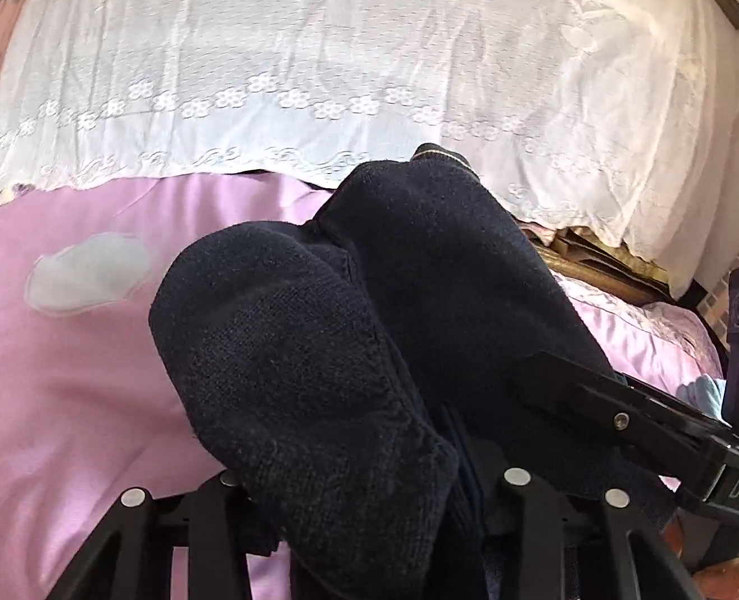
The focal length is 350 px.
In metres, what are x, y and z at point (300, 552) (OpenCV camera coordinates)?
(-0.016, 0.058, 0.063)

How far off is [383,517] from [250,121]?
0.593m

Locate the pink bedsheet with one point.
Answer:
(40,380)

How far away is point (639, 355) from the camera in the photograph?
1.524 ft

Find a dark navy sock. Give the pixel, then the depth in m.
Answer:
(320, 351), 0.098 m

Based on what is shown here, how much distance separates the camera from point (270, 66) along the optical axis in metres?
0.459

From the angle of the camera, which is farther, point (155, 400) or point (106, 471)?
point (155, 400)

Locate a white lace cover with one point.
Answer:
[320, 71]

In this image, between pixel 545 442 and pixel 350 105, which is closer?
pixel 545 442

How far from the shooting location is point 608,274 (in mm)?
714

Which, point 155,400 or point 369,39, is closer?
point 155,400

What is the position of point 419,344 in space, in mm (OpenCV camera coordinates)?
(19, 17, 132)

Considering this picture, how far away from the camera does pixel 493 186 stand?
0.619m

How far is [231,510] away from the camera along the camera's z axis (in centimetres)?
6.8

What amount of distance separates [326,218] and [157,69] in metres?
0.540

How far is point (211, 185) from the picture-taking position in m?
0.451

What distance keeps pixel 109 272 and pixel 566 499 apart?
1.212 ft

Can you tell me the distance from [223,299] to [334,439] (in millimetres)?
60

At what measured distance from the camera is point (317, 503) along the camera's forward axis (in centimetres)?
6.9

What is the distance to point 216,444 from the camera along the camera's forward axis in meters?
0.080
